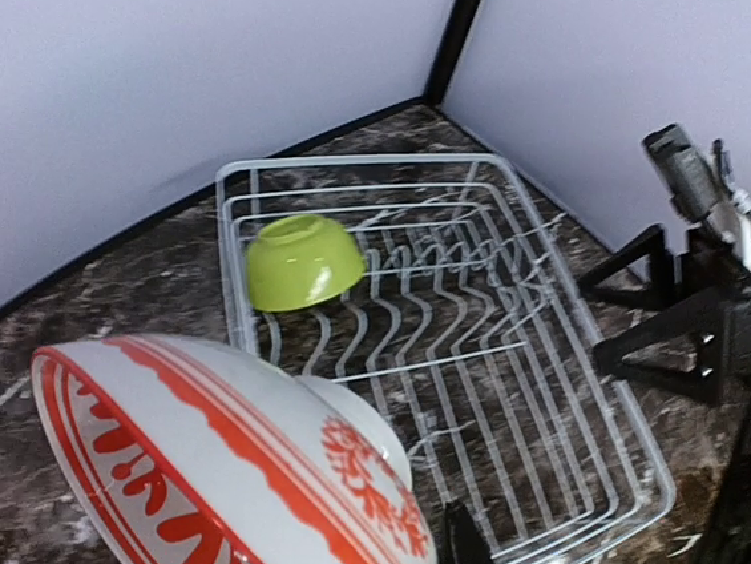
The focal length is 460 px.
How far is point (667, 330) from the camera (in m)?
0.210
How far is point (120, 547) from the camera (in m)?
0.095
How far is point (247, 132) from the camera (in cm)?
52.8
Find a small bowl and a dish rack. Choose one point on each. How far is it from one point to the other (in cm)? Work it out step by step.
Small bowl: pixel (303, 258), depth ≈ 36.1 cm
Dish rack: pixel (465, 331), depth ≈ 49.2 cm
Gap across the image ≈ 16.4 cm
Depth gap = 49.2 − 36.1 = 13.1 cm
Straight-line distance = √(gap across the image² + depth gap²) = √(16.4² + 13.1²) = 21.0 cm
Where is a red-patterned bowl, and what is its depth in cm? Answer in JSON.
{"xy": [253, 454], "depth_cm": 5.8}
